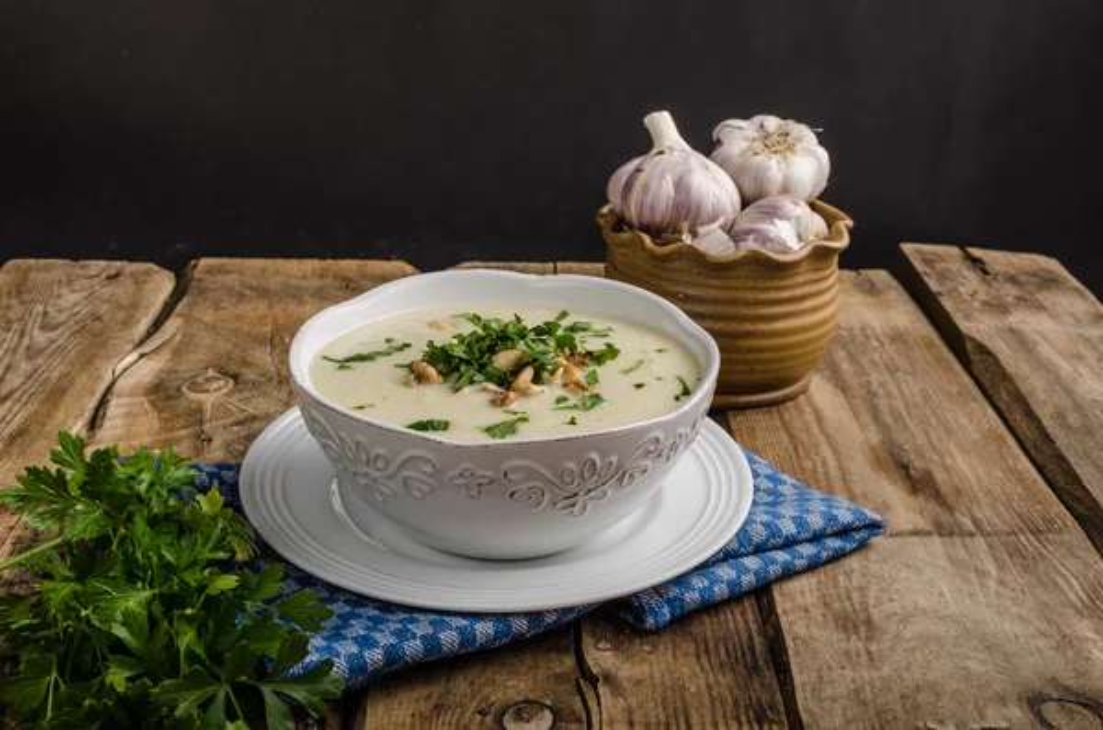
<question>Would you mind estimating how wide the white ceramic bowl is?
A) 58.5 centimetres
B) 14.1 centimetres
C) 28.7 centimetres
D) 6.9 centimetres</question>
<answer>B) 14.1 centimetres</answer>
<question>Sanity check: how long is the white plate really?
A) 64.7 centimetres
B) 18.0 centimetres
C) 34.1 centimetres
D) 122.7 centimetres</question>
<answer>B) 18.0 centimetres</answer>
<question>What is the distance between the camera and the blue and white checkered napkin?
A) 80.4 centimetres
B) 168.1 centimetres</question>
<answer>A) 80.4 centimetres</answer>
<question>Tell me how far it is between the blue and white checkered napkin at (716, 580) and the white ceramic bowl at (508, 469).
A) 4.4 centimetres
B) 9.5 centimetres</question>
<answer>B) 9.5 centimetres</answer>
